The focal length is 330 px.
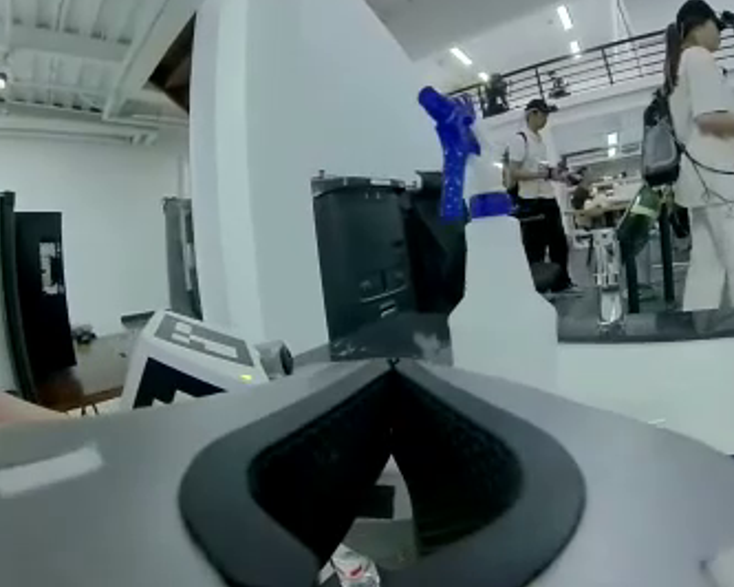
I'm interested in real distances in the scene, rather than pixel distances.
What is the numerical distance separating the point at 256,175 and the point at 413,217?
0.956m

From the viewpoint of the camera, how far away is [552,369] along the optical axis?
8.25 inches

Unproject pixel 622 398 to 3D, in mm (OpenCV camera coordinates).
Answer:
(276, 131, 314)

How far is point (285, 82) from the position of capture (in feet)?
2.966

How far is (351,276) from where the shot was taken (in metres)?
1.371

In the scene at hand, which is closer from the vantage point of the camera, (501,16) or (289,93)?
(289,93)

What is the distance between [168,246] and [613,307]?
1938 millimetres

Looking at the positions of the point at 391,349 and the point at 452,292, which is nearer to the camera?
the point at 391,349

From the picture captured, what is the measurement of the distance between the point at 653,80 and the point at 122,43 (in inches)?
261.14

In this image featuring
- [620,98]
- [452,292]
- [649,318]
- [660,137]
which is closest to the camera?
[649,318]

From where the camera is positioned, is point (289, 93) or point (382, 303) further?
point (382, 303)

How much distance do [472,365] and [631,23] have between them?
7086mm

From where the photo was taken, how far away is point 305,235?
1013 millimetres

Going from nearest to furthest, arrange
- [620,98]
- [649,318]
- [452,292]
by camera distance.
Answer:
[649,318] → [452,292] → [620,98]

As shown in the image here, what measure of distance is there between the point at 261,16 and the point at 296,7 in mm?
178

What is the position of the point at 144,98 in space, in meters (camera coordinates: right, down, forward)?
(-2.253, -1.763, 2.600)

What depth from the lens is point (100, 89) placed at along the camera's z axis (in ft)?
8.121

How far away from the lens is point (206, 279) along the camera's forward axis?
1690 millimetres

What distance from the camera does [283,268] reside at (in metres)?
0.963

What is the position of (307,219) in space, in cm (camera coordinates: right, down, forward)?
(-18.8, -22.5, 101.7)

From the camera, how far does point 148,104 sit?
288.4 cm

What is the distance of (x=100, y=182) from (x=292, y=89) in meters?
3.743

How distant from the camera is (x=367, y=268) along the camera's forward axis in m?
1.427
